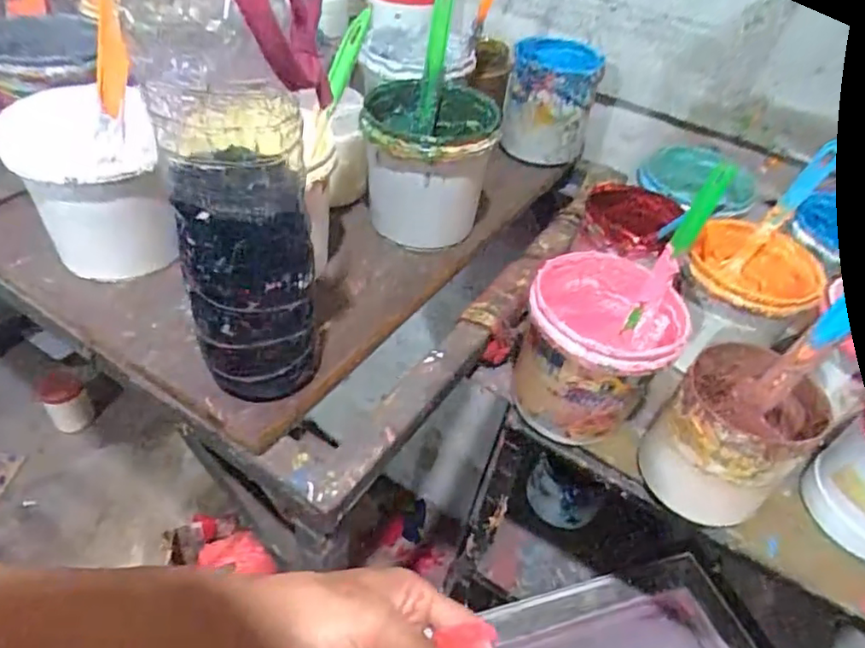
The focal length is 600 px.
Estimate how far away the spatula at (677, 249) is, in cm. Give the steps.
Edges: (728, 163), (627, 330)
Physical size: about 16.6 cm
Size in pixels = sqrt((728 - 627)^2 + (330 - 163)^2) = 195 px
Depth = focal length * physical size / size in pixels = 600 * 16.6 / 195 = 51.1 cm
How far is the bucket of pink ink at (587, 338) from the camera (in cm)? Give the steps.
Edges: (587, 250), (586, 444)
Physical size: about 17.3 cm
Size in pixels = sqrt((587 - 586)^2 + (444 - 250)^2) = 194 px
Depth = focal length * physical size / size in pixels = 600 * 17.3 / 194 = 53.5 cm
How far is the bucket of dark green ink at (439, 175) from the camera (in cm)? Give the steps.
Edges: (419, 80), (419, 251)
Physical size: about 17.1 cm
Size in pixels = 251 - 80 = 171 px
Depth = focal length * physical size / size in pixels = 600 * 17.1 / 171 = 60.0 cm
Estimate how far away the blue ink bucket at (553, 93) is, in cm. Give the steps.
Edges: (563, 37), (541, 166)
Physical size: about 16.0 cm
Size in pixels = sqrt((563 - 541)^2 + (166 - 37)^2) = 131 px
Depth = focal length * physical size / size in pixels = 600 * 16.0 / 131 = 73.3 cm
